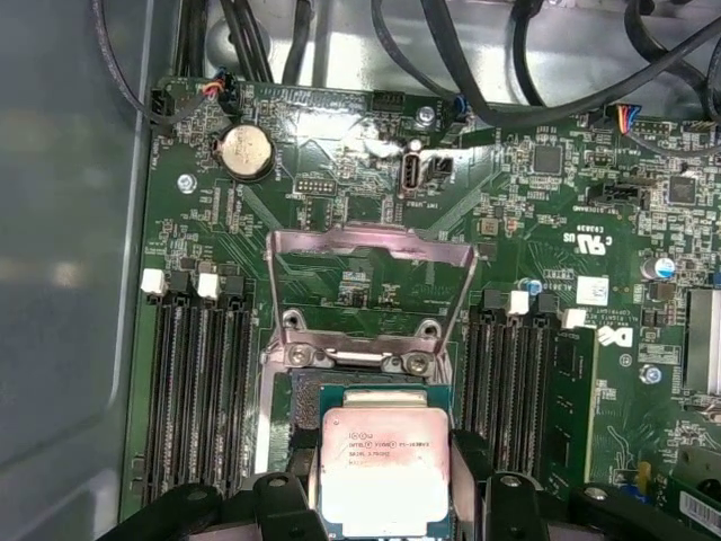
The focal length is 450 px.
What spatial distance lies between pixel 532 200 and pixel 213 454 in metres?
0.166

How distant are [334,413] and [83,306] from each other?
9.1 centimetres

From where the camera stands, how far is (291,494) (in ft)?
0.337

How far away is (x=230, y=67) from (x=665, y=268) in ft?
0.662

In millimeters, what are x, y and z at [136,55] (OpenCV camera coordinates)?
(-85, -85, 169)

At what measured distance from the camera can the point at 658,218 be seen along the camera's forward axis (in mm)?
185

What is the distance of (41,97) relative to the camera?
0.121 metres

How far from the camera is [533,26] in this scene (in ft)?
0.653

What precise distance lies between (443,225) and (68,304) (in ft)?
0.450

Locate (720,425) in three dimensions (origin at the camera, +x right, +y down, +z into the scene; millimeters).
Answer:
(151, 62, 184)

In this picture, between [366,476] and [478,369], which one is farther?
[478,369]

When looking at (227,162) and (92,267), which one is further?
(227,162)

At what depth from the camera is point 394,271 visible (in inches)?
7.18

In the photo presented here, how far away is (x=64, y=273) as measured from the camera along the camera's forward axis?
137mm

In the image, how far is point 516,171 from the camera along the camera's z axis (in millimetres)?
185

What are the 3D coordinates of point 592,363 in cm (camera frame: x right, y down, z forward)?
(7.9, 2.9, 15.1)

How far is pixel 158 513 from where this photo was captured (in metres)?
0.096

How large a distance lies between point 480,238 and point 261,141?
3.79 inches

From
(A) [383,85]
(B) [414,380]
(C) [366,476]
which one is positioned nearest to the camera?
(C) [366,476]

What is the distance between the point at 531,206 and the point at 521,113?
0.037 m

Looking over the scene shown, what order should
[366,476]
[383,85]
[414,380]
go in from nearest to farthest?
[366,476] < [414,380] < [383,85]

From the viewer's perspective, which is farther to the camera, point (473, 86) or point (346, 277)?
point (346, 277)

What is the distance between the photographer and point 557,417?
0.170 metres
